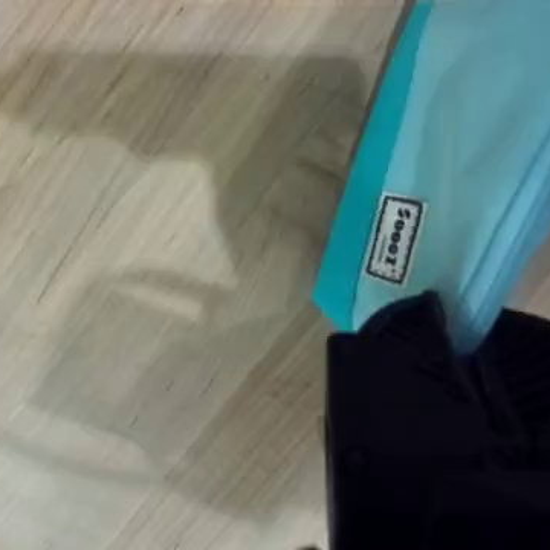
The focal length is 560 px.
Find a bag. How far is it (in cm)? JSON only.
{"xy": [515, 75], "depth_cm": 17.8}
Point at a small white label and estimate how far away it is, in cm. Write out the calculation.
Location: (401, 213)
Edge pixels: (384, 281), (404, 198)
Size in the image = sqrt((404 - 384)^2 + (281 - 198)^2) = 85 px
Physical size ≈ 3.3 cm
Distance from the camera = focal length * physical size / size in the image = 560 * 3.3 / 85 = 21.7 cm
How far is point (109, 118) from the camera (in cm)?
22.1
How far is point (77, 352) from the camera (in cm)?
23.8
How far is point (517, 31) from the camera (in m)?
0.180
